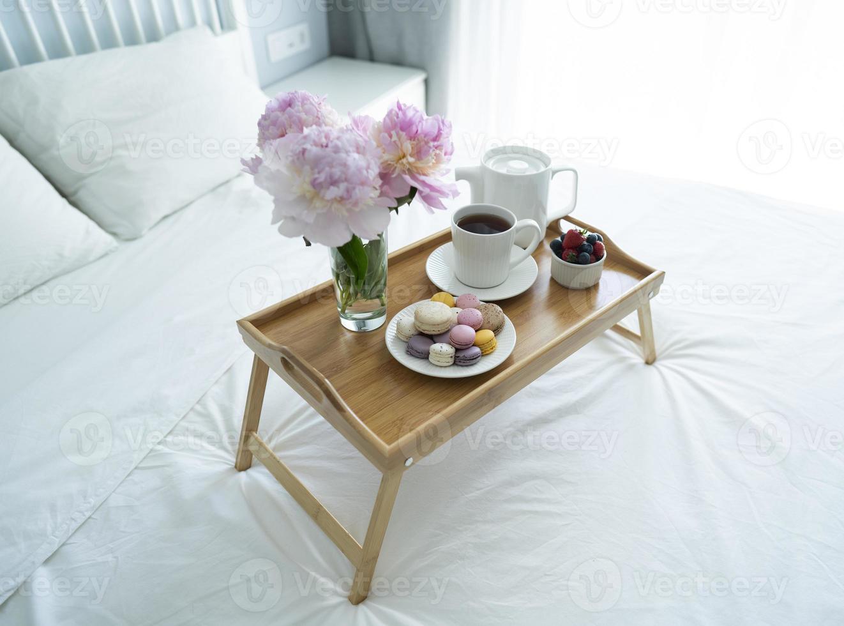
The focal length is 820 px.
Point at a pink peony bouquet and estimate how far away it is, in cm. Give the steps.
Position in the image: (348, 186)
Edges: (320, 98), (380, 322)
Size in pixels = sqrt((380 - 320)^2 + (322 - 98)^2) = 232 px
True size ≈ 26.2 cm
Distance = focal length * true size / size in pixels = 820 * 26.2 / 232 = 92.6 cm
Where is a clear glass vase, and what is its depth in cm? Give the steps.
Position in the image: (361, 282)
Edges: (359, 238), (361, 331)
Size in pixels = sqrt((361 - 359)^2 + (331 - 238)^2) = 93 px
True size ≈ 12.0 cm
Distance = focal length * true size / size in pixels = 820 * 12.0 / 93 = 105.8 cm
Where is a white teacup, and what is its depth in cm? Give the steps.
Position in the image: (489, 248)
Edges: (454, 273), (532, 220)
Size in pixels = sqrt((532 - 454)^2 + (273 - 220)^2) = 94 px
True size ≈ 13.1 cm
Distance = focal length * true size / size in pixels = 820 * 13.1 / 94 = 114.3 cm
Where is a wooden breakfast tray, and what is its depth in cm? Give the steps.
Position in the image: (424, 398)
Edges: (239, 446), (661, 274)
Size in pixels = sqrt((661 - 239)^2 + (446 - 274)^2) = 456 px
True size ≈ 59.3 cm
Distance = focal length * true size / size in pixels = 820 * 59.3 / 456 = 106.6 cm
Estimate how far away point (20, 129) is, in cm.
139.0
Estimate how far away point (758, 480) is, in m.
1.117
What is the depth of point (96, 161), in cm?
144.2
